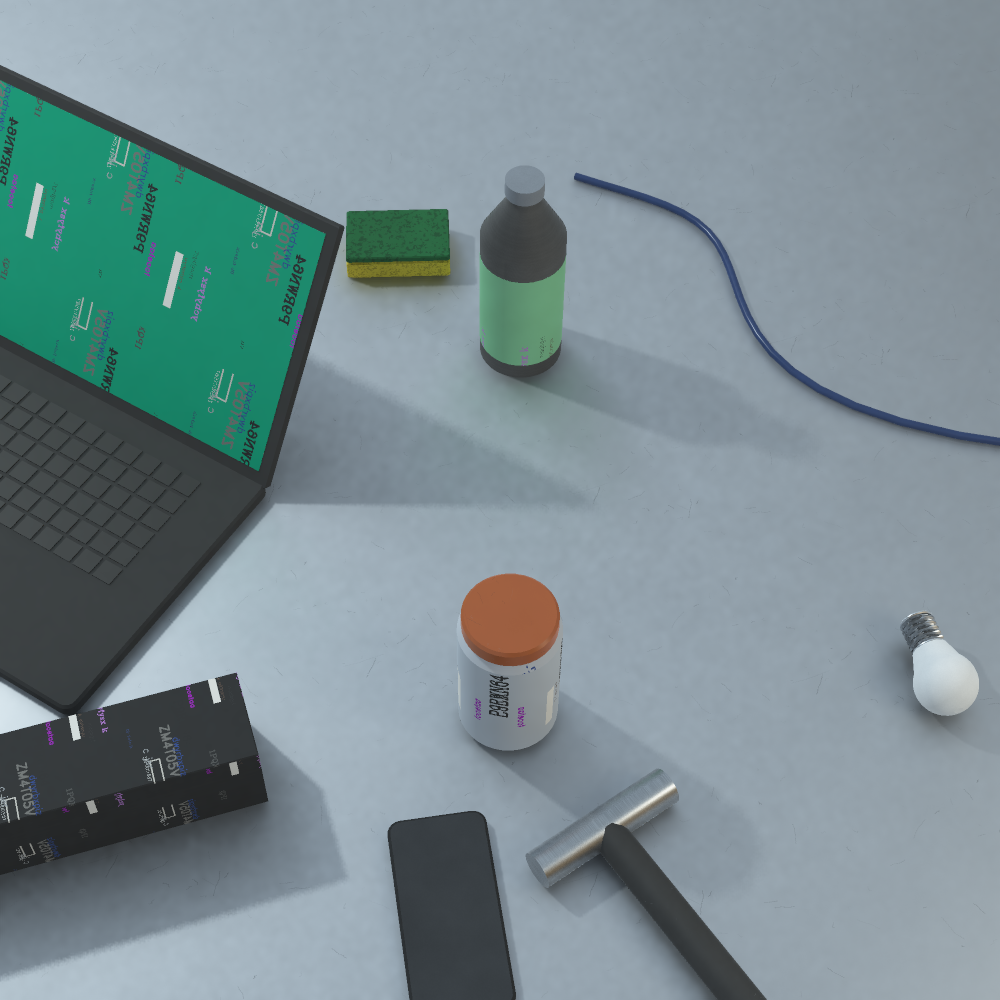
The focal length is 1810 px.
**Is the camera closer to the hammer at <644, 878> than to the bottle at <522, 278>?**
Yes.

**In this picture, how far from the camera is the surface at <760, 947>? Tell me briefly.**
The surface at <760, 947> is at a depth of 3.9 feet.

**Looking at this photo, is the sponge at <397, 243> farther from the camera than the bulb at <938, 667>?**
Yes.

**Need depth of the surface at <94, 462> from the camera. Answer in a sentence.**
The camera is separated from the surface at <94, 462> by 4.6 feet.

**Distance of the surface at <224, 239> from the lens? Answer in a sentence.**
By my estimate, the surface at <224, 239> is 4.4 feet from the camera.

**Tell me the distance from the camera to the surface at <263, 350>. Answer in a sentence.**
Along the camera's viewing axis, the surface at <263, 350> is 4.5 feet out.

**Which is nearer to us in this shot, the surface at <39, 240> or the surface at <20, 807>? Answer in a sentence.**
When the surface at <39, 240> and the surface at <20, 807> are compared by distance to the camera, the closer is the surface at <20, 807>.

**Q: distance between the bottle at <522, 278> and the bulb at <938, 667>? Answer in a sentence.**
The vector from the bottle at <522, 278> to the bulb at <938, 667> has a length of 1.4 feet.

